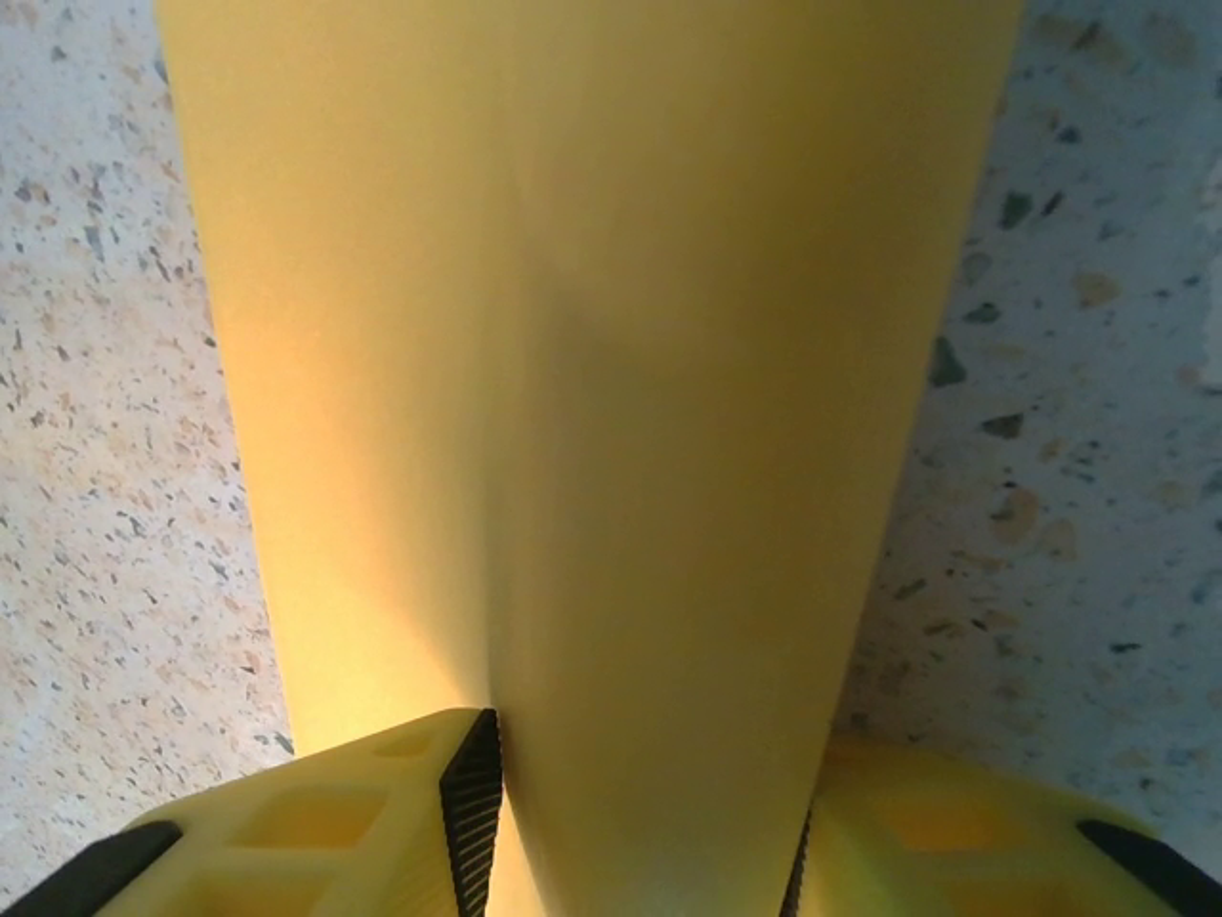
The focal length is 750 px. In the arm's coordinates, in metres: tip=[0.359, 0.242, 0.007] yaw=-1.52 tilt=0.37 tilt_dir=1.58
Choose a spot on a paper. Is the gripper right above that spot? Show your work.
Paper: pixel (594, 344)
Spot straight below the gripper: (624, 743)
Error right in the image ≈ 0.000 m
Error up in the image ≈ 0.052 m
Image right, in the arm's axes = (cos(yaw), sin(yaw)) = (cos(-1.52), sin(-1.52)) = (0.051, -0.999)
Image up, in the arm's axes = (-sin(yaw), cos(yaw)) = (0.999, 0.051)
Move = error right * image right + error up * image up = 0.000 * (0.051, -0.999) + 0.052 * (0.999, 0.051) = (0.052, 0.003) m
Target = tip + move = (0.359, 0.242) + (0.052, 0.003) = (0.411, 0.245) m
Distance to move = sqrt(0.052^2 + 0.003^2) = 0.052 m
Lined up (within 0.02 m)? 0.052 >= 0.02, so no
